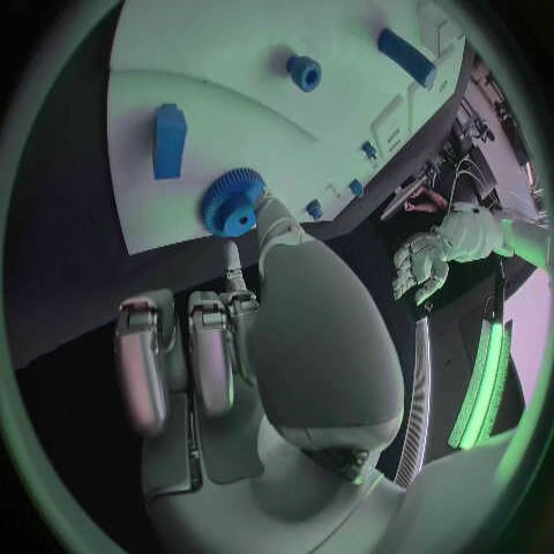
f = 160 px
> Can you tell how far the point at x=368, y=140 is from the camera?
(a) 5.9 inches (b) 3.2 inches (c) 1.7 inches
(a)
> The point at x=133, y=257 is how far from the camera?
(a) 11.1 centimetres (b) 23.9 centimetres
(a)
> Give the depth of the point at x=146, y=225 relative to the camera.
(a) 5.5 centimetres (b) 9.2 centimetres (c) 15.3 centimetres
(b)
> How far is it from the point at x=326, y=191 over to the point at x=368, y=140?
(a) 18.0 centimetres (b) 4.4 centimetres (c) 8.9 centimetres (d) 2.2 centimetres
(c)
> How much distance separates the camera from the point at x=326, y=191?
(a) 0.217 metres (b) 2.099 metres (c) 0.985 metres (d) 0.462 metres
(a)
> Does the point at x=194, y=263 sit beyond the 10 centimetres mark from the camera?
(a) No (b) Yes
(b)
